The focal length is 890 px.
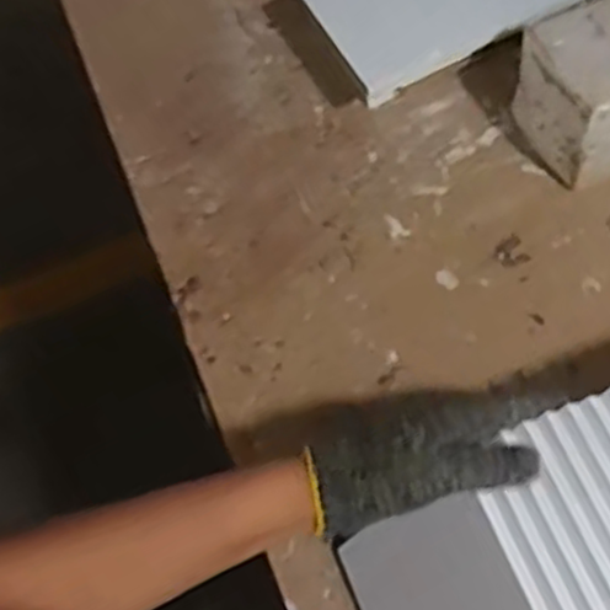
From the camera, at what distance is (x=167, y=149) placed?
0.827 meters

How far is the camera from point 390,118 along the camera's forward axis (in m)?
0.822

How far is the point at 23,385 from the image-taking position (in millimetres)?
1740

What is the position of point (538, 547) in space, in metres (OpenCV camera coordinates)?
(0.144, 0.151, 0.532)

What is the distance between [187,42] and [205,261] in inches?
10.39

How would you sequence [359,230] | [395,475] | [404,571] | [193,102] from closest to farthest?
[395,475] → [404,571] → [359,230] → [193,102]

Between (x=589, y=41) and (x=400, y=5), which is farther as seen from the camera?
(x=400, y=5)

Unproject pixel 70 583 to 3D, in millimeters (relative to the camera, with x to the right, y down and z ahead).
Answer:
(-124, 149, 482)

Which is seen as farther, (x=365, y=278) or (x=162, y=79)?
(x=162, y=79)

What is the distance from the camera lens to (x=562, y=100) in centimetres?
71.8

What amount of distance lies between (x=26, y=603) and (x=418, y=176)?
1.590 feet

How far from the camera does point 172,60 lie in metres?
0.895

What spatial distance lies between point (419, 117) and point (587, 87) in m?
0.170

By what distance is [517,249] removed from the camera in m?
0.737

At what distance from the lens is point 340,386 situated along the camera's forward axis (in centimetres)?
69.2

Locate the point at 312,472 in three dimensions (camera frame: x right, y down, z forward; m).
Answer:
(0.005, 0.099, 0.522)

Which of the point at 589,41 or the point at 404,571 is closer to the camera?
the point at 404,571

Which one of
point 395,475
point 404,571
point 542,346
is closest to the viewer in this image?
point 395,475

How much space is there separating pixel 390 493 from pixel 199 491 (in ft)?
0.360

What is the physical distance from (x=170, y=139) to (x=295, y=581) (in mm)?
416

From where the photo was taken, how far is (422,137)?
813 millimetres

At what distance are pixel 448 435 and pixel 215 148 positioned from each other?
1.340 ft

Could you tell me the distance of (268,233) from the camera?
2.540ft
